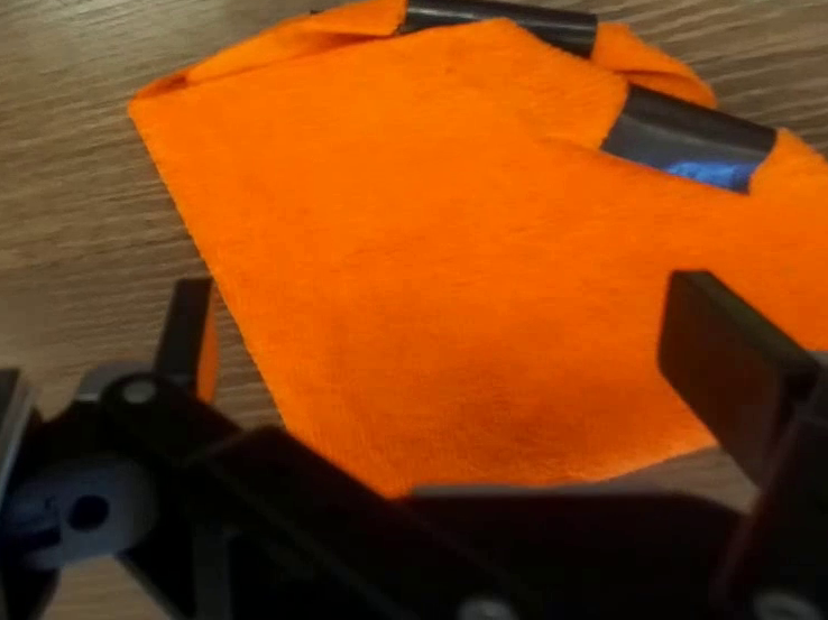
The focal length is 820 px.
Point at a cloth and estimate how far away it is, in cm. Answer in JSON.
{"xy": [442, 251], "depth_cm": 23.9}
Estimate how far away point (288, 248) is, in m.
0.25
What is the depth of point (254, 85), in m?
0.24
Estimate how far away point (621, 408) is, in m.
0.24
